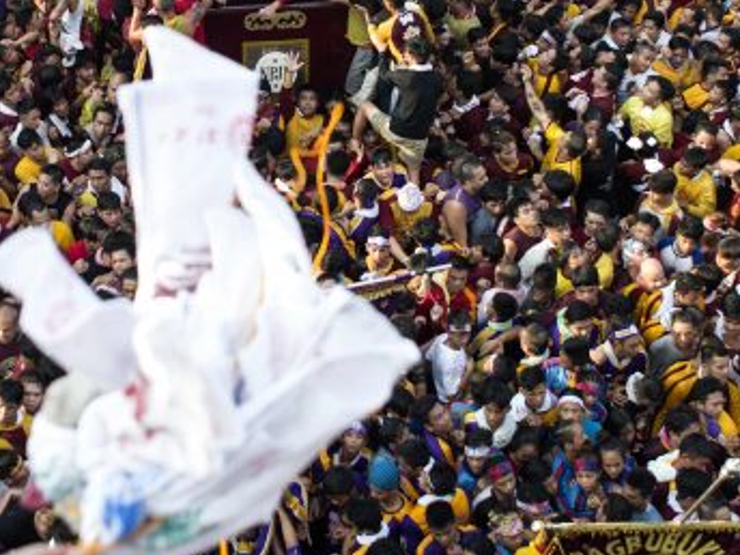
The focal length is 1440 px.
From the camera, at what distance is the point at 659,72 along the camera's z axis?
30.6 feet

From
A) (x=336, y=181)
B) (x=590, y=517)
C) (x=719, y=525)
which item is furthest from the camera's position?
(x=336, y=181)

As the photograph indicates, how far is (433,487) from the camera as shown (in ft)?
20.5

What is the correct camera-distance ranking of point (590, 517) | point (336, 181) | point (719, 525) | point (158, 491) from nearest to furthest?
point (158, 491), point (719, 525), point (590, 517), point (336, 181)

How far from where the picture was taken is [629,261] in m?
7.73

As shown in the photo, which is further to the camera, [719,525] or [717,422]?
[717,422]

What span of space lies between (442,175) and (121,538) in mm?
6352

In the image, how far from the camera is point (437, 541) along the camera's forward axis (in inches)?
239

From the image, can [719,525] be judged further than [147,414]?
Yes

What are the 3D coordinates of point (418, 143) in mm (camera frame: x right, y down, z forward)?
(286, -813, 8680)

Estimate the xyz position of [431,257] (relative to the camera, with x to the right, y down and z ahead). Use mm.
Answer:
(318, -112, 7683)

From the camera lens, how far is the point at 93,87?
31.0ft

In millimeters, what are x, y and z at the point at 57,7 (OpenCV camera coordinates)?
(-2186, -1883, 9809)

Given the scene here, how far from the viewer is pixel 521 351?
709 cm

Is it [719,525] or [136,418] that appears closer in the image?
[136,418]

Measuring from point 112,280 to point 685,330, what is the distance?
2.76 meters

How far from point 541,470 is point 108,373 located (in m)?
4.06

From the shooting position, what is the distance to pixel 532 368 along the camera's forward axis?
679cm

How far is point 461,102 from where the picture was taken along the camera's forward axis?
9240 millimetres

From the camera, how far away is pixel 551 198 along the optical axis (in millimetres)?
8121

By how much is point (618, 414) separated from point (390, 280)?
4.73ft

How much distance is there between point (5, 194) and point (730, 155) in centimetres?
418

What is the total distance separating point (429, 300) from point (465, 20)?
303 centimetres
